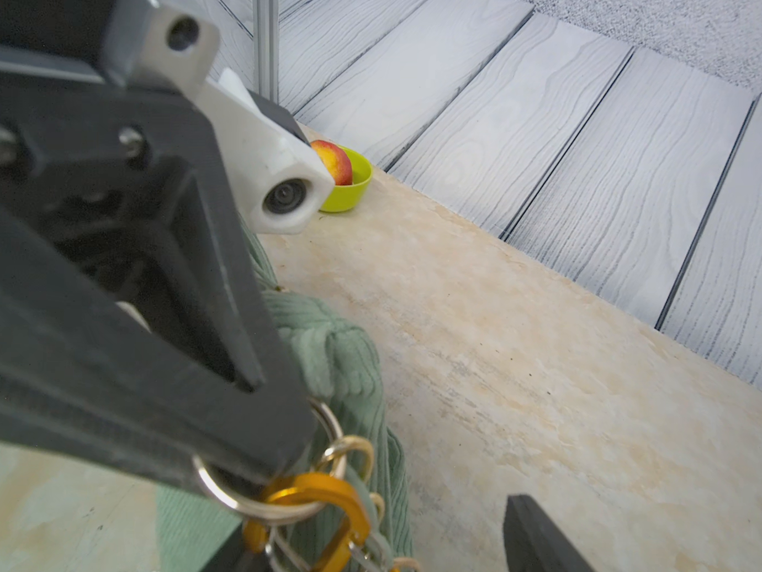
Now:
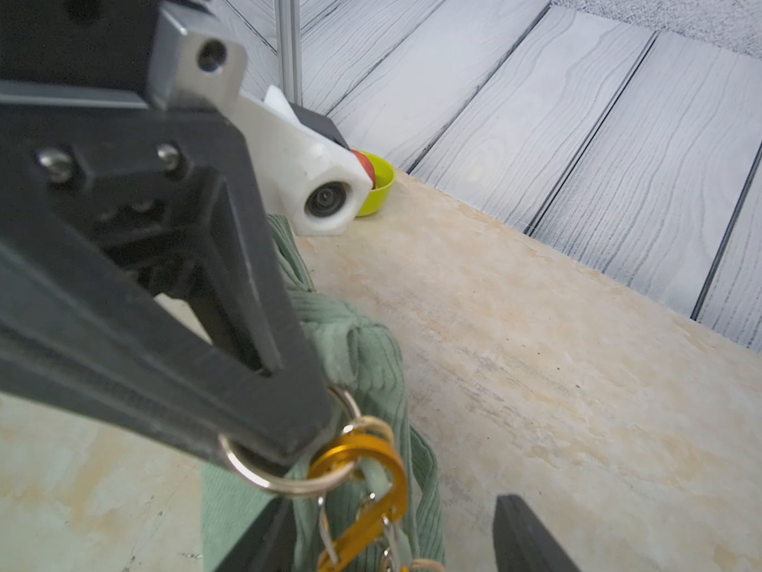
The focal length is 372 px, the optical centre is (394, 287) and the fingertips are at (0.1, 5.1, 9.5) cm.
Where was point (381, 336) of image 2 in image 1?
[357, 340]
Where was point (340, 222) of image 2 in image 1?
[299, 220]
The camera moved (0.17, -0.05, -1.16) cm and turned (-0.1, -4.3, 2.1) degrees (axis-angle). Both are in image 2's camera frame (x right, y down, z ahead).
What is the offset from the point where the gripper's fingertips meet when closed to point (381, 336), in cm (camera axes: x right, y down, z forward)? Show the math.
In image 1: (357, 340)
Lens distortion: small
Without the rotation = (357, 340) rotated by (0.1, 4.3, -2.1) degrees = (387, 340)
Shift in x = 387 − 381 = 6 px, too small to triangulate
Depth ≈ 9.9 cm
Right of the camera = (x − centre x) × depth ÷ focal length = (381 − 394) × 9.9 ÷ 372 = -0.3 cm
Down from the camera = (y − centre y) × depth ÷ focal length = (336 − 287) × 9.9 ÷ 372 = 1.3 cm
Offset = (right, down, depth) − fingertips = (-0.3, 1.3, 9.9) − (0.1, 5.1, 9.5) = (-0.4, -3.8, 0.4) cm
Between the fingers? no
